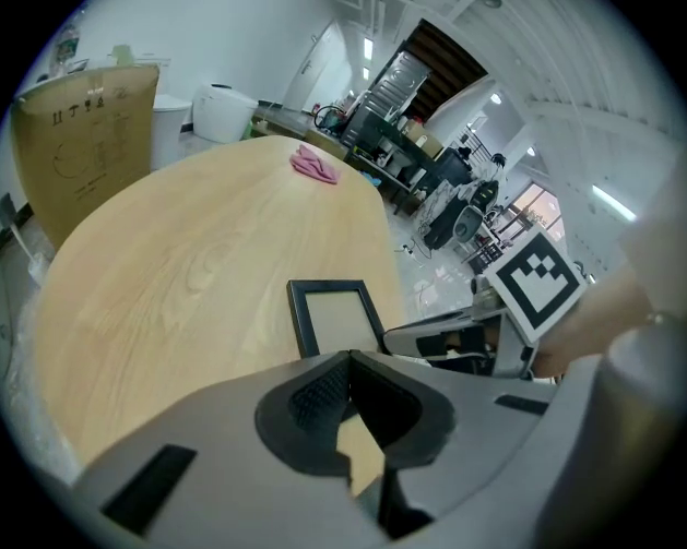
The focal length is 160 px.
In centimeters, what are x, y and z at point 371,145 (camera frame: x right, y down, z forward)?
(40.7, -188.4, 202.1)

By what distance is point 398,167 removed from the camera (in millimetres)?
2217

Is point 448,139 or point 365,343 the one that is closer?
point 365,343

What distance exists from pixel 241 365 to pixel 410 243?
1.876 metres

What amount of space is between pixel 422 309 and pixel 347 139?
2444mm

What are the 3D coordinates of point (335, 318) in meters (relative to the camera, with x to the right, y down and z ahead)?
(-0.009, 0.050, 0.186)

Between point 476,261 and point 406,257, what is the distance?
293.9 cm

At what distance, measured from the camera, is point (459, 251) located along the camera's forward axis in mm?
3086

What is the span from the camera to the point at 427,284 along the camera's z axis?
1.466 meters

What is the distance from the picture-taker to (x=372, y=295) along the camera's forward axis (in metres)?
0.251

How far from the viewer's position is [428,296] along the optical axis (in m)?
1.366

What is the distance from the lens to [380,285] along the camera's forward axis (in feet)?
0.908

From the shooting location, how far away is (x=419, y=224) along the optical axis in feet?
7.214

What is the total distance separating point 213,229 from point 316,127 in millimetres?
3145

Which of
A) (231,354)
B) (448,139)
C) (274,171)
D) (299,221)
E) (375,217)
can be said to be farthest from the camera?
(448,139)

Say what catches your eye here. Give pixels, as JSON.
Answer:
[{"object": "cardboard box", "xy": [87, 139]}]

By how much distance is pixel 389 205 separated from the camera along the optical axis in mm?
2198
